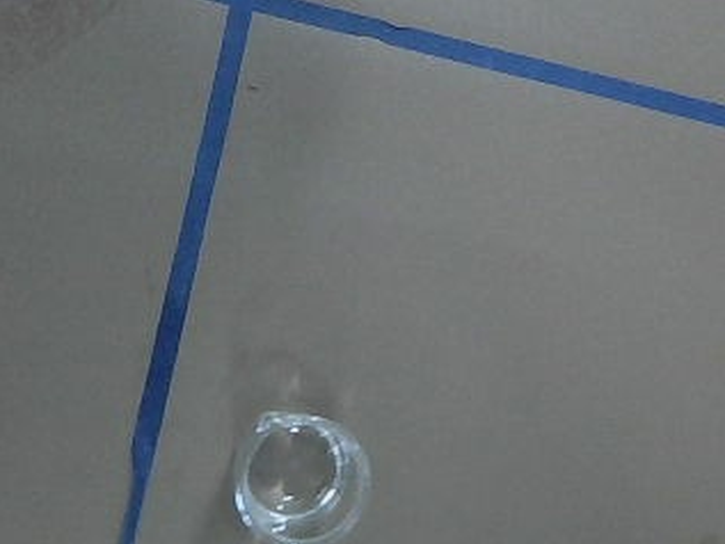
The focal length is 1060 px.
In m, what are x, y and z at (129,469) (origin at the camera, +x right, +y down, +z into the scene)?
(-0.096, 0.081, 0.433)

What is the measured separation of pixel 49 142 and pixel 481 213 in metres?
0.186

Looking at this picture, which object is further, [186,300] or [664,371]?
[664,371]

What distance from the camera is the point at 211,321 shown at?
0.443m

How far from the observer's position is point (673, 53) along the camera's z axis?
19.09 inches

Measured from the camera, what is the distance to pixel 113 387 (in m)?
0.434

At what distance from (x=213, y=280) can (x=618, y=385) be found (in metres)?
0.185

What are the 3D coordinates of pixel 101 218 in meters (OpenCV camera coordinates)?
(-0.108, -0.022, 0.438)

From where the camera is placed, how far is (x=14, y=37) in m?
0.436

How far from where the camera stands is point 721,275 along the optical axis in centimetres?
48.3

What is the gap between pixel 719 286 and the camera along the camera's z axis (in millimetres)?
483

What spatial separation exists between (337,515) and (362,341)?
0.074m

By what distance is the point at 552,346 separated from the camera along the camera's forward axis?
46.8 cm

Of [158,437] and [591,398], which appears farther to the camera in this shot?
[591,398]

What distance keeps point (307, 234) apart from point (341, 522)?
12.3 centimetres

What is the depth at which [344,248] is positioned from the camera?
45.4 cm

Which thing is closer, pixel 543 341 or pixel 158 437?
pixel 158 437

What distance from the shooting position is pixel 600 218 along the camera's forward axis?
475mm

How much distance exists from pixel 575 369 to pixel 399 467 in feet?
0.296

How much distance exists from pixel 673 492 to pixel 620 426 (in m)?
0.039

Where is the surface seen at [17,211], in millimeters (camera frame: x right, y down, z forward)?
(-141, -25, 432)
